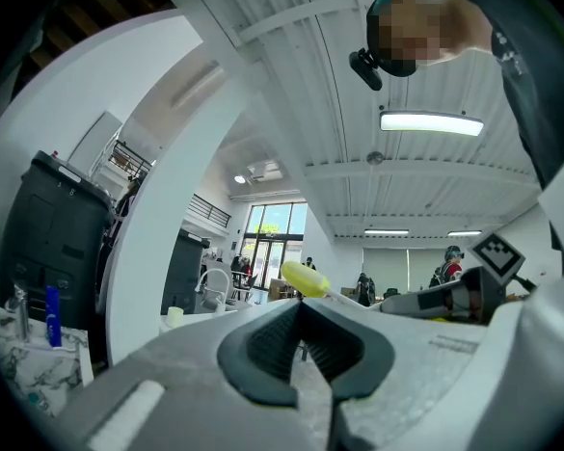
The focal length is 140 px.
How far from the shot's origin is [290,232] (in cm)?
639.4

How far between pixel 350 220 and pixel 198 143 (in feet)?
11.96

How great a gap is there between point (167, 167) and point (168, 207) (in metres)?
0.17

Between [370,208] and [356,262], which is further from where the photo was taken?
[356,262]

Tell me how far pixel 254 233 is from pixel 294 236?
6.755ft

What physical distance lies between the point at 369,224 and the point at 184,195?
408.0cm

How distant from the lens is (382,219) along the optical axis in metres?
3.19

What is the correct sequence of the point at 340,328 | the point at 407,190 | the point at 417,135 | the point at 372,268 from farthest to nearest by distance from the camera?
1. the point at 372,268
2. the point at 407,190
3. the point at 417,135
4. the point at 340,328

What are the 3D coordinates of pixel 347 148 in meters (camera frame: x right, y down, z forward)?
(0.880, -1.060, 1.734)

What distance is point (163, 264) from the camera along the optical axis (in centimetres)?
51.5

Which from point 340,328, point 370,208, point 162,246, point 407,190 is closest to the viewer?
point 340,328

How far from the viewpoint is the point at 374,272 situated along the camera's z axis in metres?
4.35

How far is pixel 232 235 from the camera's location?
7181 mm

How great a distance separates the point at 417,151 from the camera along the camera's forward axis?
1367 millimetres

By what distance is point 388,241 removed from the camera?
4455 mm

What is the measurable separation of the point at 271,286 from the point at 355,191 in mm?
4299

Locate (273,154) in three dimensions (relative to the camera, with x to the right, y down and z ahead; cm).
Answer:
(-38.3, -285.6, 553.7)

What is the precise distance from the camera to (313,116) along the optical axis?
4.720 ft

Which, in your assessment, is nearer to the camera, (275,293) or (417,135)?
(417,135)

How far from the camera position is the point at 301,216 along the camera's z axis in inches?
255.41

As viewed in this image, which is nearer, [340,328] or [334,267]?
[340,328]

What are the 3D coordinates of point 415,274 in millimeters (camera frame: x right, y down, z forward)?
(4479, 1686, 3653)

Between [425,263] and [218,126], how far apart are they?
6341 millimetres
